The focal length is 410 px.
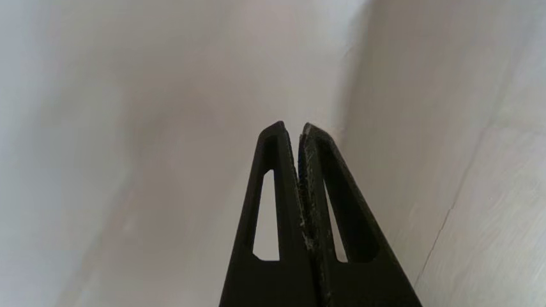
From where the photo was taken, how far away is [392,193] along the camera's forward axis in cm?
71.0

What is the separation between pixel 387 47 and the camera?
0.622 m

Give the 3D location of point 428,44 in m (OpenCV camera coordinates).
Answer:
(0.229, -0.159, 0.607)

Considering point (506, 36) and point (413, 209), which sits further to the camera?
point (413, 209)

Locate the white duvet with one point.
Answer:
[49,147]

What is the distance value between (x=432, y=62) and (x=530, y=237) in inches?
13.10

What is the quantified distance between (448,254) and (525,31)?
1.257 ft

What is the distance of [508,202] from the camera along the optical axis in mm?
657

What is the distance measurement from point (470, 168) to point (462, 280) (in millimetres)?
225

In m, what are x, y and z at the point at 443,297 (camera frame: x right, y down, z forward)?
(0.315, 0.267, 0.760)

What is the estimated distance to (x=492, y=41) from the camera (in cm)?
57.4

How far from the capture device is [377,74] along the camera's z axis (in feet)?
2.101

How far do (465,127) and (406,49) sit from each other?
0.491 feet

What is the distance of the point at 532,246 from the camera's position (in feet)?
2.220

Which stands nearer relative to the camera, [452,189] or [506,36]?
[506,36]

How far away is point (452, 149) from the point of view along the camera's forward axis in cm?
64.7

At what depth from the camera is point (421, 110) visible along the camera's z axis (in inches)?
25.38
